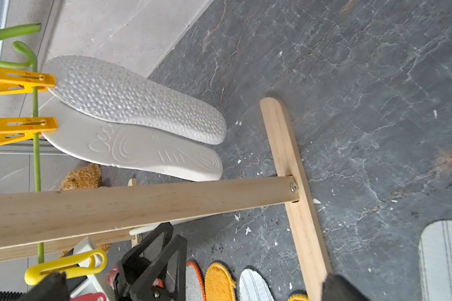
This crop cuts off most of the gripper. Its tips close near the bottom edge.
Estimate the straight-line distance from the gripper tips to the yellow clip at (70,261).
(A) 28.3 centimeters
(B) 16.5 centimeters
(C) 9.6 centimeters
(B)
Along the direction of approach, how far does the white insole at (103,90) lie ahead of the tips?
(A) 23.1 centimeters
(B) 48.7 centimeters
(A)
Need the left-right offset of the white insole at (103,90) wrt the fingertips.
(A) 10.8 centimeters right
(B) 10.8 centimeters left
(B)
